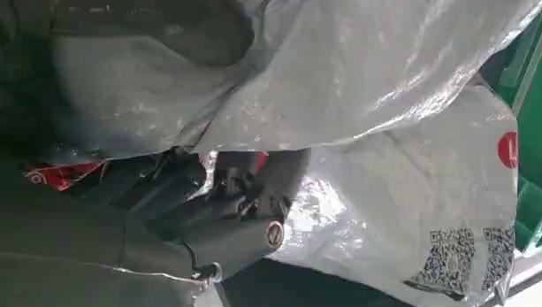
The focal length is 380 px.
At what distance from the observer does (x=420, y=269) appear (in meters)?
0.19

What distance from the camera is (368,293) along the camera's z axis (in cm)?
27.1

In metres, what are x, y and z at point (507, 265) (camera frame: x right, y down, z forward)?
(0.124, 0.059, 0.211)

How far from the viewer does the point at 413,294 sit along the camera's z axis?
0.660 ft

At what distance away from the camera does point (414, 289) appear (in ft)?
0.65

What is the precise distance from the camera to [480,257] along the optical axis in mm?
202

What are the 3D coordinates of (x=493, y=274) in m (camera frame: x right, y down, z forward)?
(0.115, 0.062, 0.206)

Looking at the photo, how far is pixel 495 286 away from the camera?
20.9 cm

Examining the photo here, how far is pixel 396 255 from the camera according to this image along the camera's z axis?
18.4cm

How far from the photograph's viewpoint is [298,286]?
0.918 feet

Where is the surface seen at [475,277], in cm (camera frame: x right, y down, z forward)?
(10.3, 6.2, 20.1)

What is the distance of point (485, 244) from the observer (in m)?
0.20
